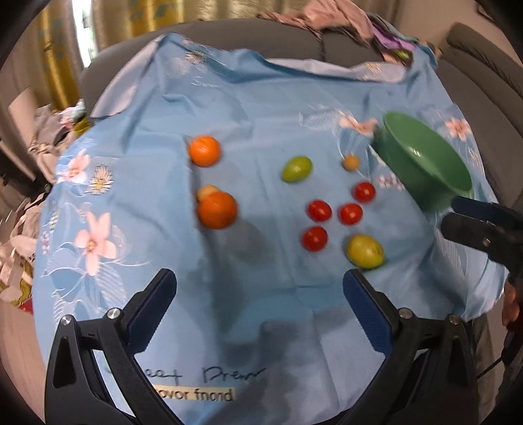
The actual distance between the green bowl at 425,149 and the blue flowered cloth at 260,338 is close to 45.2 cm.
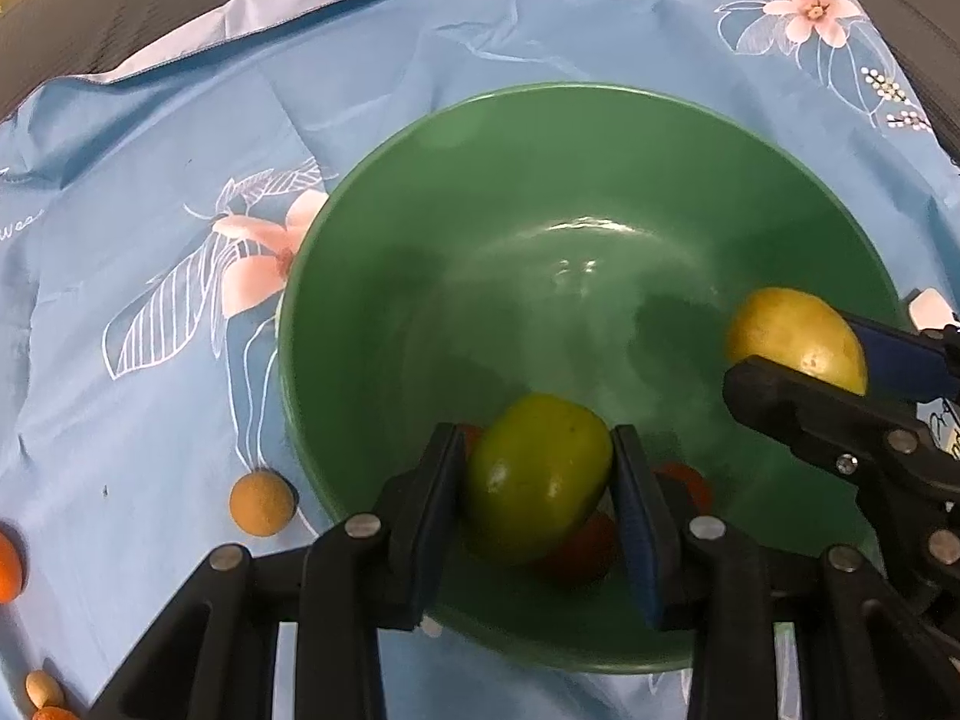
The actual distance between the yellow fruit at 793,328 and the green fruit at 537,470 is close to 7.0 cm.
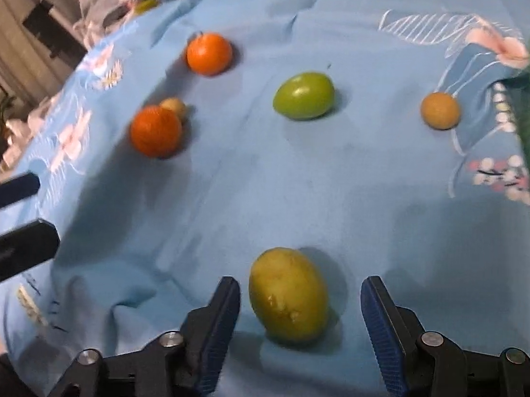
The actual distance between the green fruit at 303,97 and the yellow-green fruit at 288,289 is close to 12.9 cm.
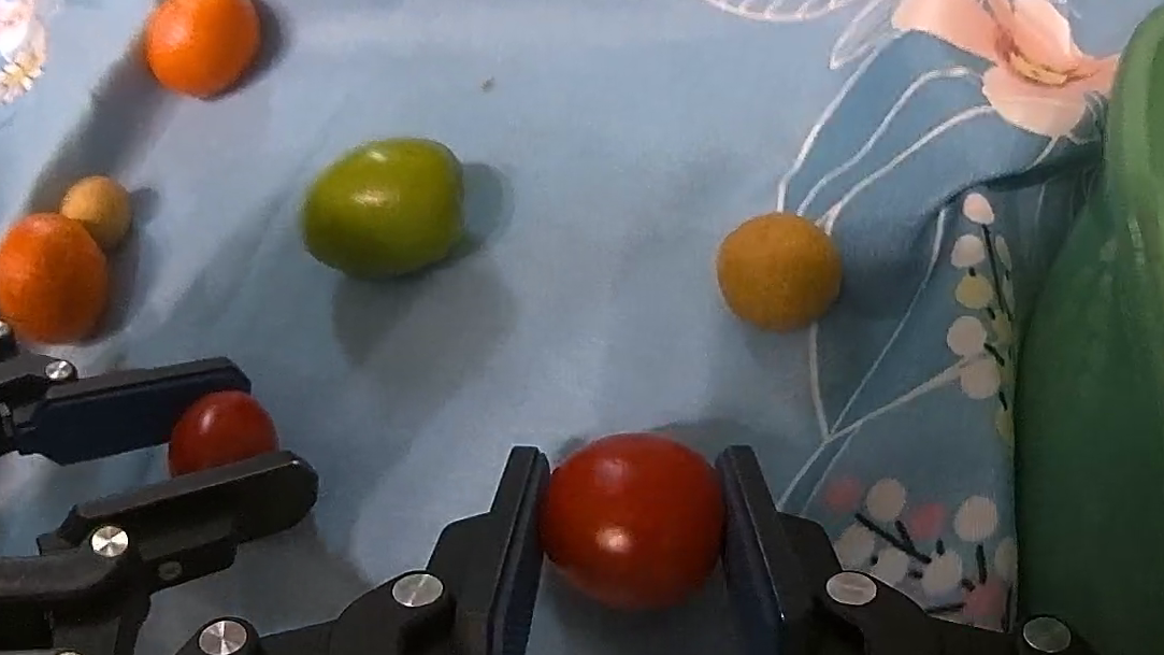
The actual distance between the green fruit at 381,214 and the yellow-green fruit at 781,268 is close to 8.9 cm.
